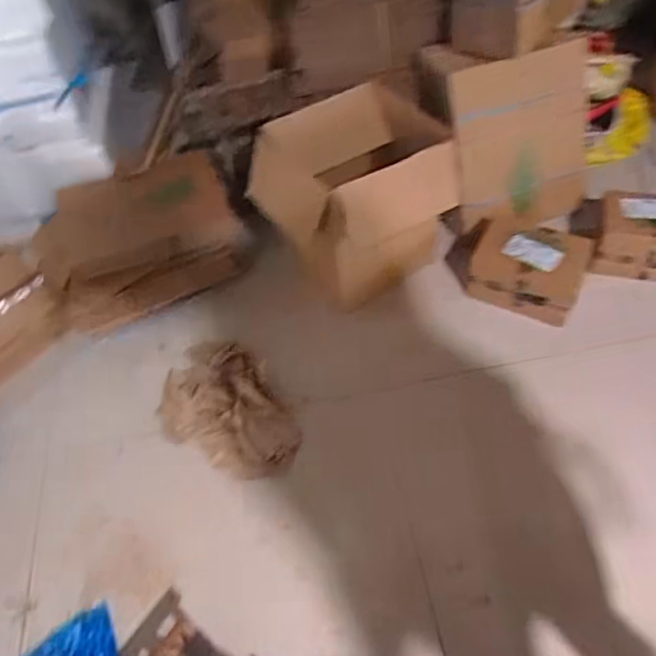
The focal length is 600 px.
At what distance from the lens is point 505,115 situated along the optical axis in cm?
164.9

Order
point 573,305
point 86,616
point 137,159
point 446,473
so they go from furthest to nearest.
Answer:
point 137,159 > point 573,305 > point 446,473 > point 86,616

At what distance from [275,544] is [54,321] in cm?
81.9

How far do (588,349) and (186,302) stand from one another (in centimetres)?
102.5

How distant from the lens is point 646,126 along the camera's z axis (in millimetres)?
1888

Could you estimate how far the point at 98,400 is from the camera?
1.450 m

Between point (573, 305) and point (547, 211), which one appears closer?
point (573, 305)

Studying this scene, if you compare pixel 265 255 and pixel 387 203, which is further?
pixel 265 255

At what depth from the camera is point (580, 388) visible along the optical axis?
1399mm

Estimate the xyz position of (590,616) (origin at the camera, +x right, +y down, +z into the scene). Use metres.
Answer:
(0.481, 0.529, 1.100)

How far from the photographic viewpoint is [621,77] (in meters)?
1.852

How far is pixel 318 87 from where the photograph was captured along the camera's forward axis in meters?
1.663

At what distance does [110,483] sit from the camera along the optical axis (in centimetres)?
131.0

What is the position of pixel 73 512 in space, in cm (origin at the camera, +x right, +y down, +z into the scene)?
(-53.3, 38.6, 125.9)

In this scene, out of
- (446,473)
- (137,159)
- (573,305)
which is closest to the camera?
(446,473)

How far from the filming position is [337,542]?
124.0 centimetres

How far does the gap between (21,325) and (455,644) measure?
49.03 inches

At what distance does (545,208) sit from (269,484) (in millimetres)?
1107

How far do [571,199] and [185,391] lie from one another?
1.249 m

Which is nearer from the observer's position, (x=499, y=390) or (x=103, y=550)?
(x=103, y=550)

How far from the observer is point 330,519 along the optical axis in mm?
1267

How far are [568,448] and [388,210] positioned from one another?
2.213 feet

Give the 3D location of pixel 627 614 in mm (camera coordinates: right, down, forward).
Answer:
(545, 521, 1092)
